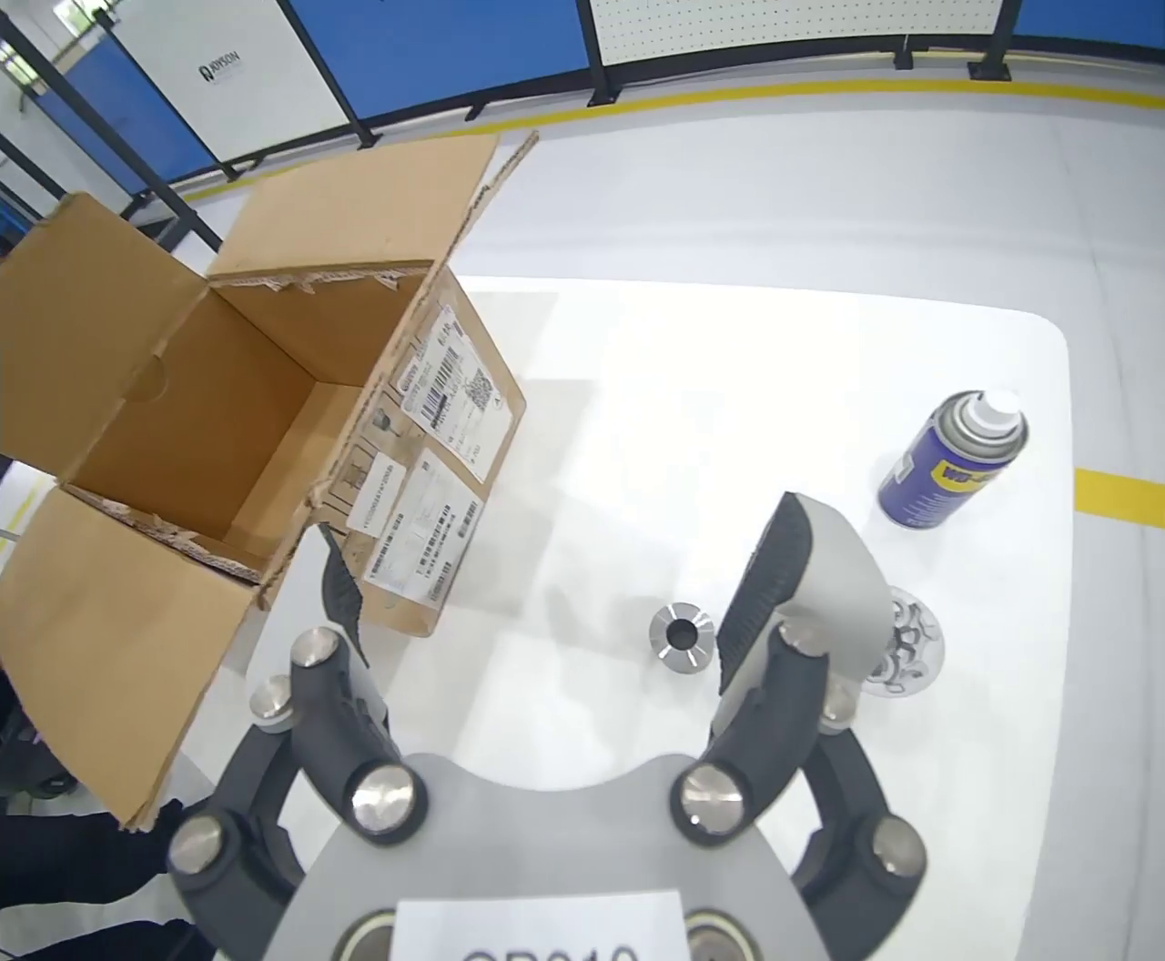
The width of the blue spray can is 1.8 in.
From the small slotted metal sleeve at column 682, row 637 to the blue spray can at column 956, row 459 it is 7.2 in.
In this image, the depth of the blue spray can is roughly 8.4 in.
